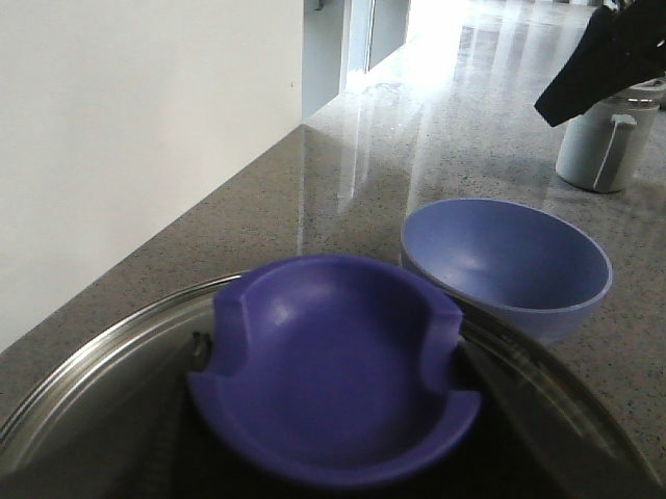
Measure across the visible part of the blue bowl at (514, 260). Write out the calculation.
Actual size ≈ 15.1 cm
Edge pixels: (417, 211), (596, 304)
Size in pixels = √((596 - 417)² + (304 - 211)²) = 202 px
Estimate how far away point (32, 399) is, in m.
0.146
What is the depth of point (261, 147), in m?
0.669
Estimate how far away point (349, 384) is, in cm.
11.2
